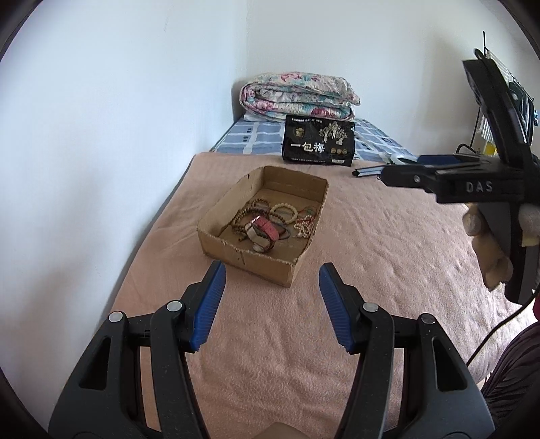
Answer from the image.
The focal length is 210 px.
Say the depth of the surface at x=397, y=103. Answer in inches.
57.0

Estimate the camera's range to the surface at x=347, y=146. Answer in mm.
627

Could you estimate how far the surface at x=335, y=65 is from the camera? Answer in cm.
132.5

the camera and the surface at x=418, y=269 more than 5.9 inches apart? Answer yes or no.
yes

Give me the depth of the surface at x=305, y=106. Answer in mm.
1145

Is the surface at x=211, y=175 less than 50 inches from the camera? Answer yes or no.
yes

